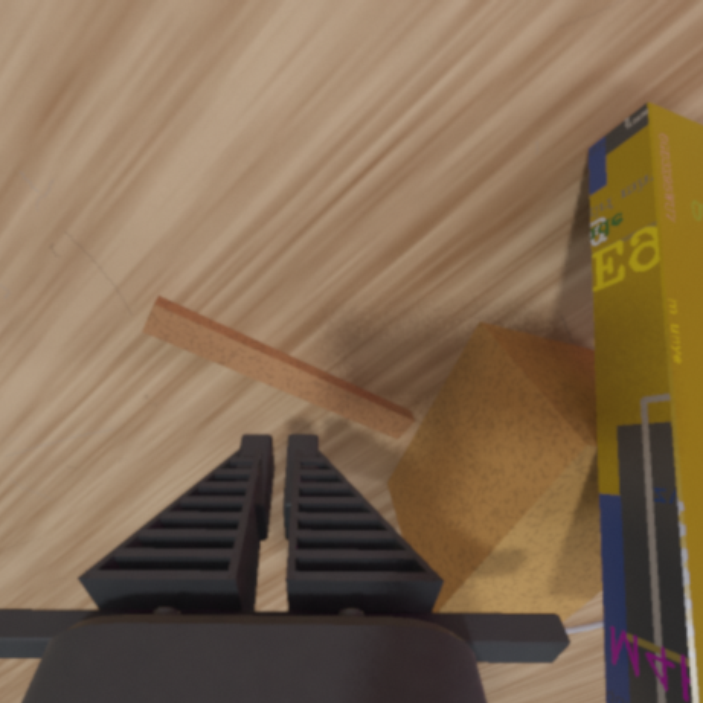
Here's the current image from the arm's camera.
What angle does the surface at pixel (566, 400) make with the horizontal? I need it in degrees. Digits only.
90
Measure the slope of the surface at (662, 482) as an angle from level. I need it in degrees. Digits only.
90
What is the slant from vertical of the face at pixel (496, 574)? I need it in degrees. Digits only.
90
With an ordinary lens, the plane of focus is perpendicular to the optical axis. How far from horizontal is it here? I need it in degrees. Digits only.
34
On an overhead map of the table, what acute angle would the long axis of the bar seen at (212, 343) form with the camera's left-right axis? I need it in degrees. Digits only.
34
